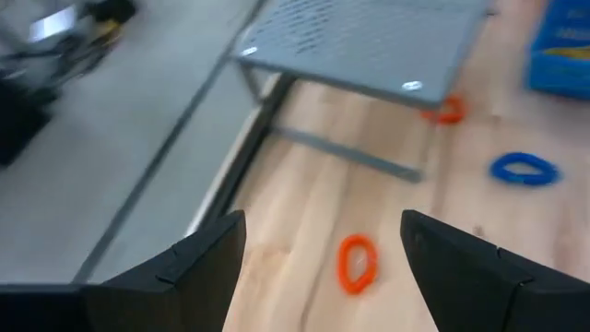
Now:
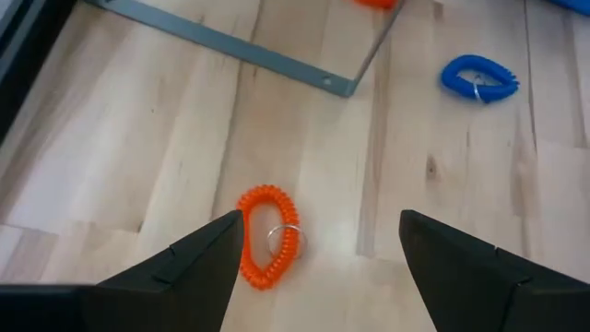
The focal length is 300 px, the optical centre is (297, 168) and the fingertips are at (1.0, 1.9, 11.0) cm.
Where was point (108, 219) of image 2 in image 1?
[274, 244]
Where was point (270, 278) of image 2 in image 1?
[357, 289]
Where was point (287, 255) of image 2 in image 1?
[369, 276]
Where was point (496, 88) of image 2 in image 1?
[538, 175]
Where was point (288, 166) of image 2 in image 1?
[373, 224]
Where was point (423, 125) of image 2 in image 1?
[473, 204]
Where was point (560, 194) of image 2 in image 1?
out of view
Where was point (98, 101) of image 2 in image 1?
[272, 185]
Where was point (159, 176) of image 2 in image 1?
[300, 225]
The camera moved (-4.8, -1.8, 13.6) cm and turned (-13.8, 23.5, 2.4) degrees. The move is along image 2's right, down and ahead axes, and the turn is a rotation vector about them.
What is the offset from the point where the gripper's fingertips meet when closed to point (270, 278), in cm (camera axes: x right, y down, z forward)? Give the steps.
Same point in image 1: (357, 289)
Lens distortion: small
Without the rotation = (357, 289) rotated by (13.8, -23.5, -2.4) degrees = (235, 210)
Parallax in y = 210 - 278 = -68 px
Pixels from centre = 210 - 168 = 42 px
Depth = (focal length · move down - pixels from centre · move ahead) / parallax = (300 · (-1.8) - 42 · 13.6) / (-68) = (-540 - 571.2) / (-68) = -1111.2 / (-68) = 16.3 cm
Right of the camera = (x - centre x) · depth / focal length = (270 - 297) · 16.3 / 300 = -1.5 cm
Down from the camera = (y - centre y) · depth / focal length = (278 - 168) · 16.3 / 300 = 6.0 cm
From the fingertips = (right, down, depth) - fingertips = (-1.5, 6.0, 16.3) - (1.0, 1.9, 11.0) = (-2.5, 4.1, 5.3) cm
Between the fingers? no
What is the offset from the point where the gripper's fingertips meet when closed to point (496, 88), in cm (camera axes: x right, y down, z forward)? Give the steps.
Same point in image 1: (538, 175)
Lens distortion: small
Without the rotation = (538, 175) rotated by (13.8, -23.5, -2.4) degrees = (381, 100)
Parallax in x = 381 - 496 = -115 px
Pixels from centre = 381 - 297 = 84 px
Depth = (focal length · move right - pixels from centre · move ahead) / parallax = (300 · (-4.8) - 84 · 13.6) / (-115) = (-1440 - 1142.4) / (-115) = -2582.4 / (-115) = 22.5 cm
Right of the camera ≈ 15.2 cm
Down from the camera ≈ -6.1 cm
From the fingertips = (right, down, depth) - fingertips = (15.2, -6.1, 22.5) - (1.0, 1.9, 11.0) = (14.2, -8.0, 11.5) cm
Between the fingers? no
